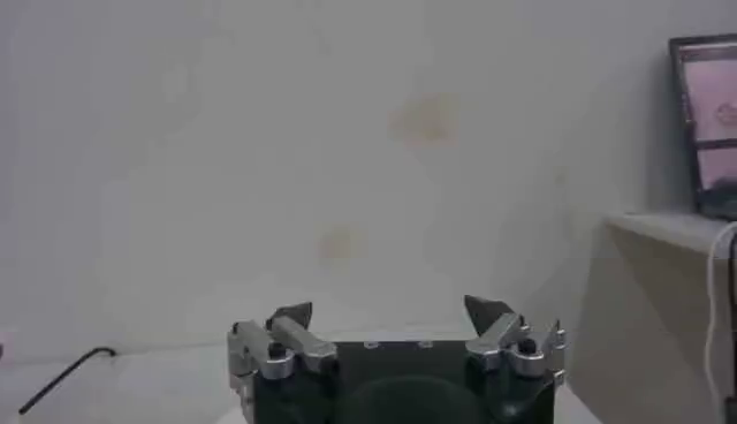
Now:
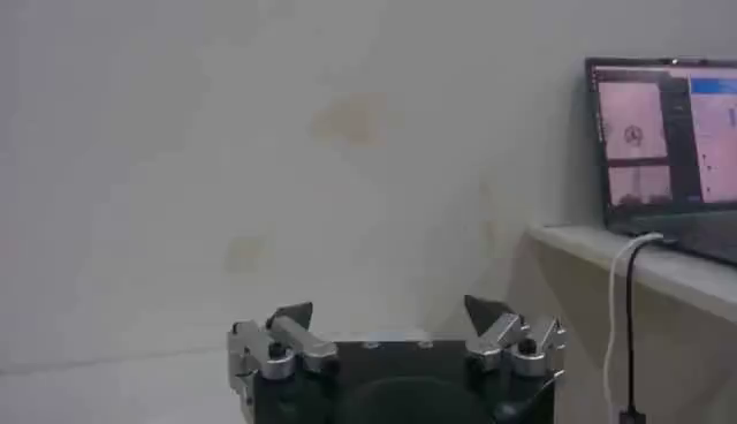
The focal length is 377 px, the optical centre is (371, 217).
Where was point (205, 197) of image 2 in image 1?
[301, 199]
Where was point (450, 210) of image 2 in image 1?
[528, 201]
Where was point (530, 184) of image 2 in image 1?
[609, 172]
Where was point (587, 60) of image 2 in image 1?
[672, 41]
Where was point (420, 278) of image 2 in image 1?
[500, 268]
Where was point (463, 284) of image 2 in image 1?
[543, 273]
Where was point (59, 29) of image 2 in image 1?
[181, 60]
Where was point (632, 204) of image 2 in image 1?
[727, 187]
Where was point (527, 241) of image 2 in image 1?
[609, 229]
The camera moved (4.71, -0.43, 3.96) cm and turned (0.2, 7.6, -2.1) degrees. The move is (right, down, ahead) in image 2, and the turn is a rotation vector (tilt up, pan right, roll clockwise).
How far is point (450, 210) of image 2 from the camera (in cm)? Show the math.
Match in image 1: (528, 201)
Lens distortion: small
Without the rotation = (528, 201) rotated by (-0.2, -7.6, 2.1) degrees = (473, 208)
Shift in x = 473 - 450 = 23 px
Pixels from centre = 473 - 371 = 102 px
Depth = (focal length * move right - pixels from centre * move ahead) / shift = (377 * 4.71 - 102 * 3.96) / 23 = (1775.67 - 403.92) / 23 = 1371.75 / 23 = 59.6 cm
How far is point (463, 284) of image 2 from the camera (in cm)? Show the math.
Match in image 1: (543, 273)
Lens distortion: small
Without the rotation = (543, 273) rotated by (-0.2, -7.6, 2.1) degrees = (484, 277)
Shift in x = 484 - 463 = 21 px
Pixels from centre = 484 - 371 = 113 px
Depth = (focal length * move right - pixels from centre * move ahead) / shift = (377 * 4.71 - 113 * 3.96) / 21 = (1775.67 - 447.48) / 21 = 1328.19 / 21 = 63.2 cm
